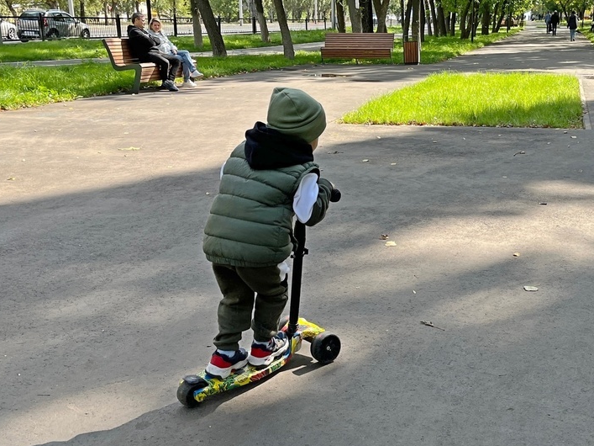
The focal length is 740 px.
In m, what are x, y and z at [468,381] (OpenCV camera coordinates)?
(0.73, 0.68, 3.16)

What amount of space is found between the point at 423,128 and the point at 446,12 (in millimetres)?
45266

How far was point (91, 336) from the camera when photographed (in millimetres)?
3655

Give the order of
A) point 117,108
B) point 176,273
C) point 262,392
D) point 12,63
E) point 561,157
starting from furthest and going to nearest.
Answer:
1. point 12,63
2. point 117,108
3. point 561,157
4. point 176,273
5. point 262,392

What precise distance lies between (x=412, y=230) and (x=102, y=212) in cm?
244

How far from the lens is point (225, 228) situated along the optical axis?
115 inches

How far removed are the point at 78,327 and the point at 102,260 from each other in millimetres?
1061

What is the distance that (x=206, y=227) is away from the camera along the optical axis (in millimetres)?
3069

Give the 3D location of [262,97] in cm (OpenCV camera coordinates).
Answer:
(-62, -225, 1325)

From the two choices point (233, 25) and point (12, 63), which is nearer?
point (12, 63)

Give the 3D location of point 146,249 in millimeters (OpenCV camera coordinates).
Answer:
(-1013, 178, 4981)

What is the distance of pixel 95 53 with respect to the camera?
77.9 ft

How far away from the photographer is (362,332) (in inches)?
145

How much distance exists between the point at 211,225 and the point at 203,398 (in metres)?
0.70

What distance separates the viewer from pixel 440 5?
1767 inches

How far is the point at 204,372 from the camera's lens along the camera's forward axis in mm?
3084

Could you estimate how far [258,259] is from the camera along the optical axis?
2904 millimetres

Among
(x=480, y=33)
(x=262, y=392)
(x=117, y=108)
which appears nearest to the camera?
(x=262, y=392)

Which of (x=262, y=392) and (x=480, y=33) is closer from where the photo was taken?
(x=262, y=392)

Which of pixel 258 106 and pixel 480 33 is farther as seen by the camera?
pixel 480 33

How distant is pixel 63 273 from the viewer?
4.53m

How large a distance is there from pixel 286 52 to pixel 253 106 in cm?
1144

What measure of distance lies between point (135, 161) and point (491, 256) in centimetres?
427
